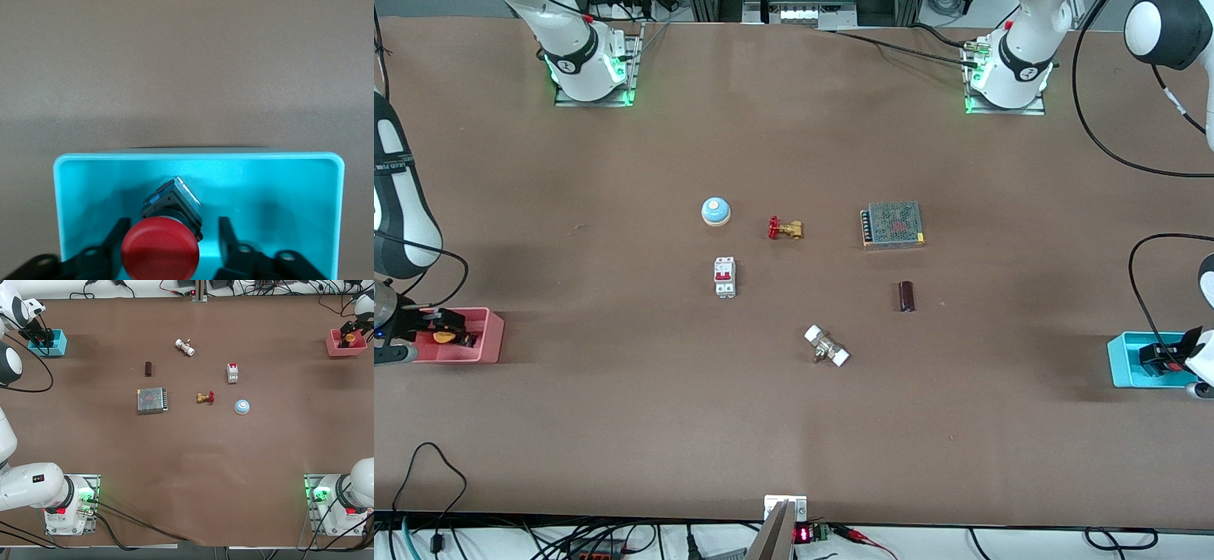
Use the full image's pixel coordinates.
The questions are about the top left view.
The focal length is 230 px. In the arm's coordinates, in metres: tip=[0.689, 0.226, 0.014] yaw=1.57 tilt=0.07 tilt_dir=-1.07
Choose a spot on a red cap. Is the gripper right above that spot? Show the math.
Red cap: pixel (160, 251)
Spot straight below the gripper: (178, 212)
Error right in the image ≈ 0.001 m
Error up in the image ≈ 0.017 m, after correcting for the viewing angle (in raw pixels, the point is below the landing spot)
Image right, in the arm's axes = (cos(yaw), sin(yaw)) = (cos(1.57), sin(1.57)) = (0.001, 1.000)
Image up, in the arm's axes = (-sin(yaw), cos(yaw)) = (-1.000, 0.001)
Move = error right × image right + error up × image up = 0.001 × (0.001, 1.000) + 0.017 × (-1.000, 0.001) = (-0.017, 0.001) m
Goal = tip + move = (0.689, 0.226) + (-0.017, 0.001) = (0.672, 0.227) m
Distance to move = √((-0.017)² + 0.001²) = 0.017 m
Lined up (within 0.02 m)? 0.017 < 0.02, so yes
